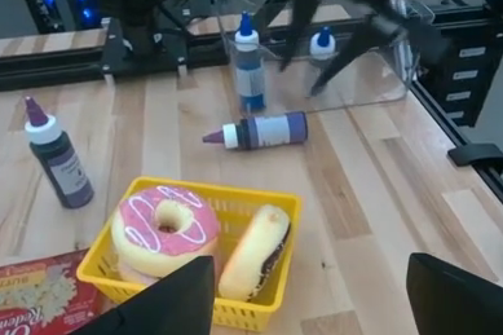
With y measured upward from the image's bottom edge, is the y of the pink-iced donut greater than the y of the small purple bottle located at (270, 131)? No.
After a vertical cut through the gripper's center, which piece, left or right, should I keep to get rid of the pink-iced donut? Right.
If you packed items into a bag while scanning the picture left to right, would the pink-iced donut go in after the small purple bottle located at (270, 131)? No.
